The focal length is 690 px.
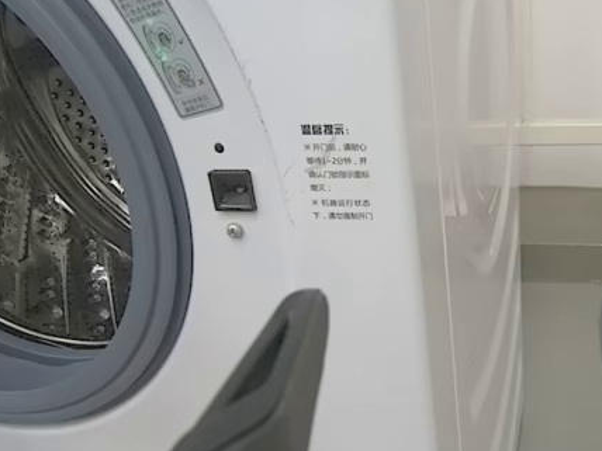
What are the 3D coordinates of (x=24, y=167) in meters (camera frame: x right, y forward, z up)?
(-0.305, 0.853, 0.063)

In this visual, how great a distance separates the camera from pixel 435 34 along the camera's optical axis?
33.9cm

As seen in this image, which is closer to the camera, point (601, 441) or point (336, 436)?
point (336, 436)

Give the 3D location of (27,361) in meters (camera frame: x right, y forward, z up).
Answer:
(-0.201, 0.559, -0.103)

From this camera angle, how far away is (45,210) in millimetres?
849

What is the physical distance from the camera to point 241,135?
0.357 m

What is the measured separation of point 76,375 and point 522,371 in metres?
0.666

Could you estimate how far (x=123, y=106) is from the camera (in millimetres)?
374

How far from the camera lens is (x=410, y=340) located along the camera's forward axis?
34.8 cm

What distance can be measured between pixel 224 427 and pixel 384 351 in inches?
10.90

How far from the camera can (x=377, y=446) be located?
383 mm

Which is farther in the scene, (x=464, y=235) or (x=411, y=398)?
(x=464, y=235)

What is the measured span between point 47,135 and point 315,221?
0.632m

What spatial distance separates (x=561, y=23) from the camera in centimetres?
120.7

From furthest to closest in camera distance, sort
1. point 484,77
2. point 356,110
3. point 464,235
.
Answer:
point 484,77 → point 464,235 → point 356,110

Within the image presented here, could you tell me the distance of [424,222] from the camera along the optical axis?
0.333 meters

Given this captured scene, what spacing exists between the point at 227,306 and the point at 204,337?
0.030 metres

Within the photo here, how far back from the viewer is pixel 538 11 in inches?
47.95

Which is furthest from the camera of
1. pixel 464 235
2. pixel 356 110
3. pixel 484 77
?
pixel 484 77

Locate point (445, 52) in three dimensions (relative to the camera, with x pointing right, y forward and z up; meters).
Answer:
(0.075, 0.359, 0.091)

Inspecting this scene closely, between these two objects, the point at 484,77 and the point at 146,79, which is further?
the point at 484,77

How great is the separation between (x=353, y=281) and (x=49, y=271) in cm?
55.3

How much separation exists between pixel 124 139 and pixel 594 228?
0.998 metres
